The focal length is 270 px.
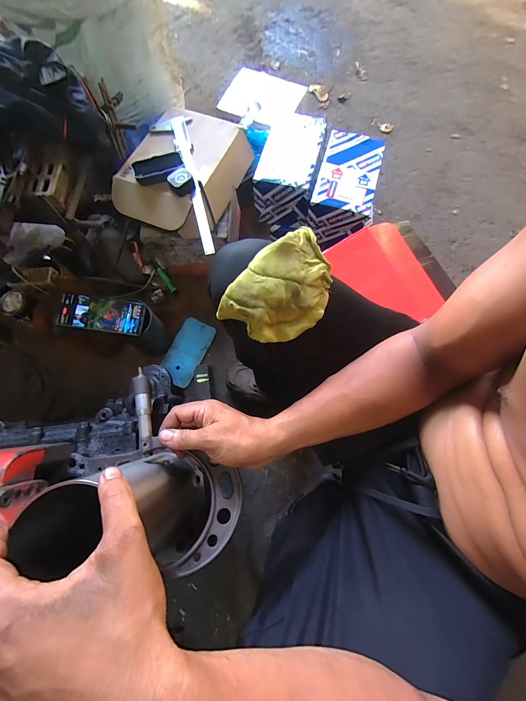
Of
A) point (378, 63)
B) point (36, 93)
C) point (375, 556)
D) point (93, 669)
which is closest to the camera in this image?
point (93, 669)

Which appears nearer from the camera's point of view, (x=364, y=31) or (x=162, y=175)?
(x=162, y=175)

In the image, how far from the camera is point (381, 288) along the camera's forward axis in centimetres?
54.7

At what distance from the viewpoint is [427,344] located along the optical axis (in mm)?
291

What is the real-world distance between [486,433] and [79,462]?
0.500 metres

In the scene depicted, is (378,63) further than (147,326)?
Yes

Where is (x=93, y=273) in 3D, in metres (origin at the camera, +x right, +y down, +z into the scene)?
(-0.491, -0.222, 0.771)

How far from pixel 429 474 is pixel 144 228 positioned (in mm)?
725

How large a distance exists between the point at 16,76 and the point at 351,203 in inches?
24.08

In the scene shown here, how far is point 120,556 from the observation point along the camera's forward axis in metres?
0.157

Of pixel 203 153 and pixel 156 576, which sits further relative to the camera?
pixel 203 153

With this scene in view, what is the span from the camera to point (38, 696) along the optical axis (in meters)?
0.129

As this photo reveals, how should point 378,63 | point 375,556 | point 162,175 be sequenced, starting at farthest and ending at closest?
point 378,63, point 162,175, point 375,556

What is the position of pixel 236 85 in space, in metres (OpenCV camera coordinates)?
(-0.087, -0.852, 0.857)

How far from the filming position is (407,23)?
1.080 m

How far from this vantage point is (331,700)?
17.7 cm

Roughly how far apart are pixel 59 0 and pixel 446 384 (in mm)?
1032

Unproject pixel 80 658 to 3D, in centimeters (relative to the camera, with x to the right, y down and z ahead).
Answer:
(-9.2, 15.5, 13.4)

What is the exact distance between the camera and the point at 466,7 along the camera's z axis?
111.0 cm

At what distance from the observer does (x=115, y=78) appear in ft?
2.231

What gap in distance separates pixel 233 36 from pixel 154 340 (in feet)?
4.480

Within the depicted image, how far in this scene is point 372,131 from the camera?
95.5 centimetres

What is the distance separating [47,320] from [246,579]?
75.2 centimetres
